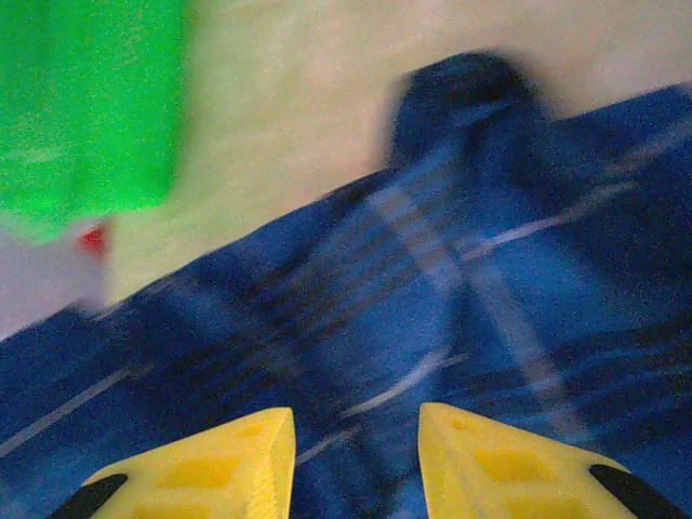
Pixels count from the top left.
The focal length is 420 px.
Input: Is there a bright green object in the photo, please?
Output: Yes, there is a bright green object in the photo.
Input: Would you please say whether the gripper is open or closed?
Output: It is open.
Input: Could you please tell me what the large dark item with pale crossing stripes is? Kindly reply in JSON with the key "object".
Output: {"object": "plaid cloth"}
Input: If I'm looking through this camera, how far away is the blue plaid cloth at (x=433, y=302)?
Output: 17.4 cm
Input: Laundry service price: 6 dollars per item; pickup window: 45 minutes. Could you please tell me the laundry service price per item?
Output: The laundry service price is 6 dollars per item.
